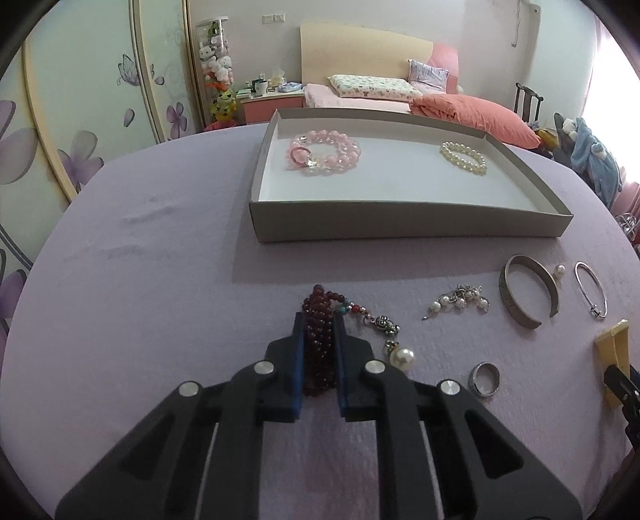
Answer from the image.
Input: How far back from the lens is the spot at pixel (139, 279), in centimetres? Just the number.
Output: 14.7
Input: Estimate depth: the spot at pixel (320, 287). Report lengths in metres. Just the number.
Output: 0.142
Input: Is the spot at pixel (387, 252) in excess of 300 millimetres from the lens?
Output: no
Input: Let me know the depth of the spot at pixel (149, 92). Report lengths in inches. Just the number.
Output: 33.2
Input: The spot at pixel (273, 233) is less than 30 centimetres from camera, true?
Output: yes
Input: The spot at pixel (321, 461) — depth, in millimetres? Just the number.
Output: 86
